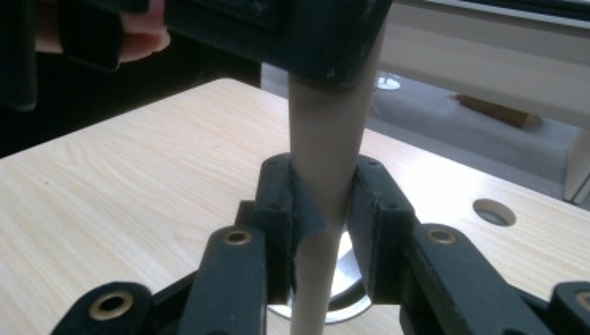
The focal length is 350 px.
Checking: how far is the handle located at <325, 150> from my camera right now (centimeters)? 8.2 cm, roughly.
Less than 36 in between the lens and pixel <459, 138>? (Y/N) N
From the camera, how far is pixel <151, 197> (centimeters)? About 40.6 cm.
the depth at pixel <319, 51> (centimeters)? Around 5.4 cm.
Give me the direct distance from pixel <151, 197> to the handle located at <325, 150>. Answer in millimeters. They're about 371 mm apart.
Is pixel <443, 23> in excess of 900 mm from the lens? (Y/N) Y
